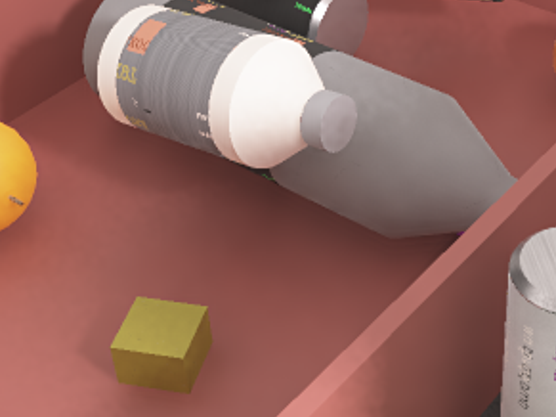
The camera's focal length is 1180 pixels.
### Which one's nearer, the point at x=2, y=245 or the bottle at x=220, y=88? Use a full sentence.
The nearer to the camera, of the point at x=2, y=245 and the bottle at x=220, y=88, is the bottle at x=220, y=88.

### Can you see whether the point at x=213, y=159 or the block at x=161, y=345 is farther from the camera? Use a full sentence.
Seen from the camera, of the point at x=213, y=159 and the block at x=161, y=345 the further one is the point at x=213, y=159.

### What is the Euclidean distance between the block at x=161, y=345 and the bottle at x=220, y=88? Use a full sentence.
The segment joining the block at x=161, y=345 and the bottle at x=220, y=88 has a length of 132 millimeters.

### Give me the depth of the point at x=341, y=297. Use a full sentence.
In camera coordinates, the point at x=341, y=297 has a depth of 658 millimeters.

